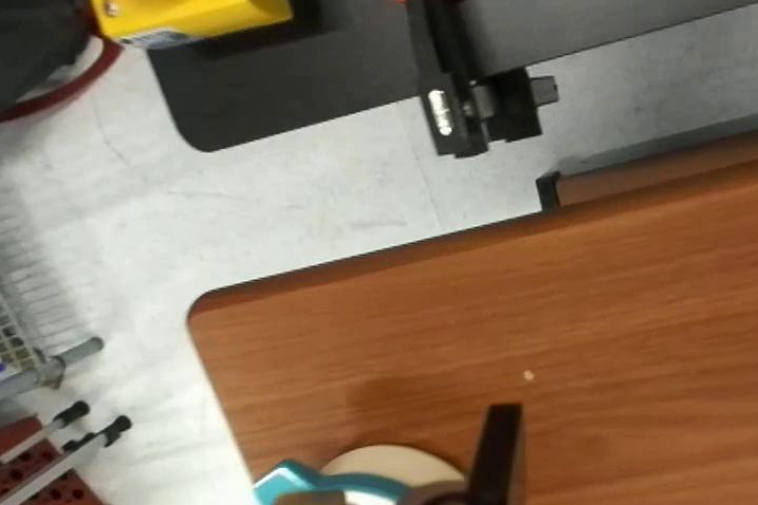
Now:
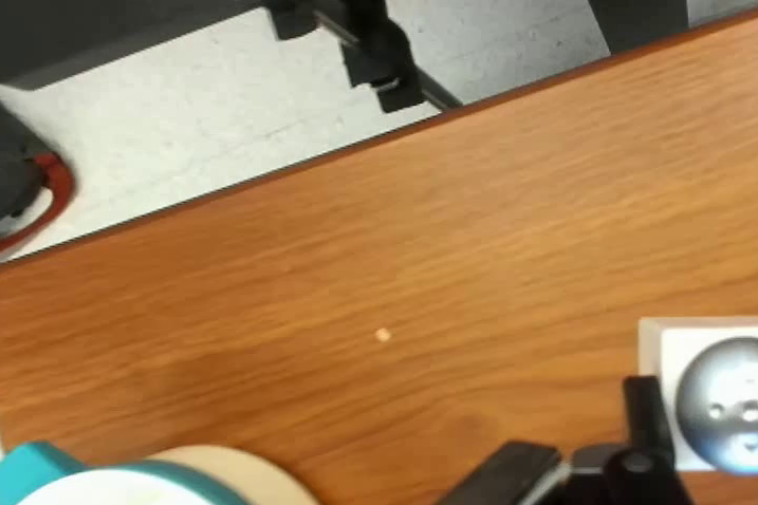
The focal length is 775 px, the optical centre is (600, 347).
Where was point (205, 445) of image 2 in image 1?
[389, 444]
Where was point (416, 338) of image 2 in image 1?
[554, 379]
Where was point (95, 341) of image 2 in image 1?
[300, 362]
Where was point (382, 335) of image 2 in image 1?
[527, 375]
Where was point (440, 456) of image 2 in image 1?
[569, 462]
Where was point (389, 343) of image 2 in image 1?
[533, 382]
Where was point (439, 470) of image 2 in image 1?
[568, 471]
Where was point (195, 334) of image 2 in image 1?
[379, 363]
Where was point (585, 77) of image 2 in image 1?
[701, 197]
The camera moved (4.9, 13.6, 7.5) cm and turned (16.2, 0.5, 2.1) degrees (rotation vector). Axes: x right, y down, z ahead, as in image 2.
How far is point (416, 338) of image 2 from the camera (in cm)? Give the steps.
Match in image 1: (554, 379)
Lens distortion: small
Without the rotation = (554, 379) rotated by (-16.2, -0.5, -2.1) degrees = (550, 609)
Disparity in y = 609 − 338 = 271 px
Pixels from centre = 609 − 347 = 262 px
Depth = (focal length × move down − pixels from centre × move ahead) / disparity = (775 × 13.6 − 262 × 7.5) / 271 = (10540 − 1965) / 271 = 8575 / 271 = 31.6 cm
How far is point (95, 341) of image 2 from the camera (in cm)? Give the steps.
Match in image 1: (300, 362)
Lens distortion: small
Without the rotation = (300, 362) rotated by (-16.2, -0.5, -2.1) degrees = (282, 601)
Disparity in y = 601 − 341 = 260 px
Pixels from centre = 601 − 347 = 254 px
Depth = (focal length × move down − pixels from centre × move ahead) / disparity = (775 × 13.6 − 254 × 7.5) / 260 = (10540 − 1905) / 260 = 8635 / 260 = 33.2 cm
